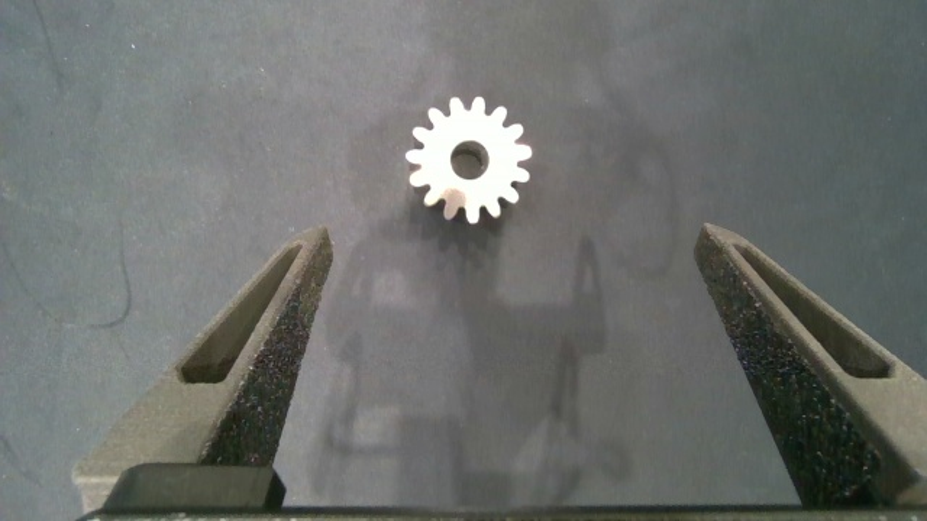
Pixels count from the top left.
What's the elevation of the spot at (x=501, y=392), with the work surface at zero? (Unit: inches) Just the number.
0.0
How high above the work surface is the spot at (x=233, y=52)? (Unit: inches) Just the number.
0.0
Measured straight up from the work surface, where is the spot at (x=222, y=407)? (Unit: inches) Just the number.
5.8
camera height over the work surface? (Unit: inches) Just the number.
8.7
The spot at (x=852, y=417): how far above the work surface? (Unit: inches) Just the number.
6.2
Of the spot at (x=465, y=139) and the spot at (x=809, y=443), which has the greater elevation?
spot at (x=809, y=443)
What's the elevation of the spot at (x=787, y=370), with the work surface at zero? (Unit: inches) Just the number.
5.6
